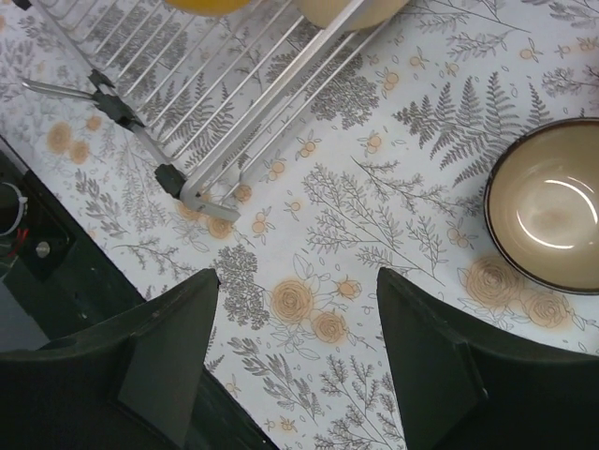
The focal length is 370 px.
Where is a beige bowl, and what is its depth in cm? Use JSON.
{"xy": [541, 194], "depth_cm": 28.2}
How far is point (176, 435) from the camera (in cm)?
10.1
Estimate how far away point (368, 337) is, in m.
0.316
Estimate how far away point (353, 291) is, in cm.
32.3
